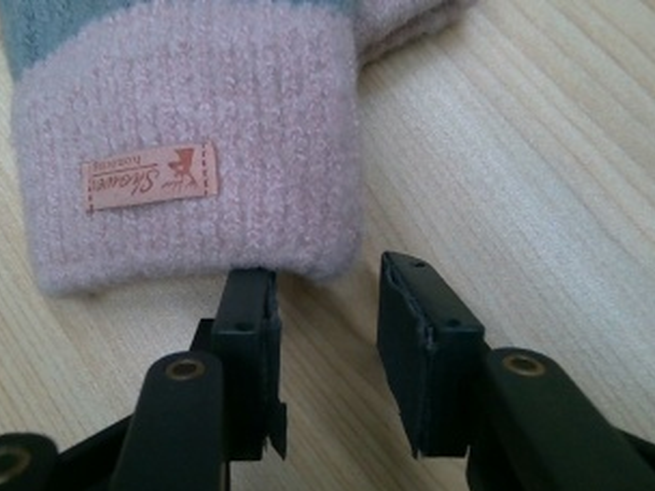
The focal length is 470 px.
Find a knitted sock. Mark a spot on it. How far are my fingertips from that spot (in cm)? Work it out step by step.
Where the fingertips would meet: pixel (325, 285), depth ≈ 11.2 cm
Knitted sock: pixel (147, 74), depth ≈ 9.9 cm
Forward = object depth - fingertip depth = 9.9 - 11.2 = -1.3 cm
Right of the fingertips ≈ -3.9 cm
Down from the fingertips ≈ -4.6 cm
Straight-line distance = √(forward² + right² + down²) = √((-1.3)² + (-3.9)² + (-4.6)²) = 6.2 cm
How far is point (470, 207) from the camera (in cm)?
11.3
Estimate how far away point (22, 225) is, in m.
0.121
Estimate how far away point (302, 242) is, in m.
0.096
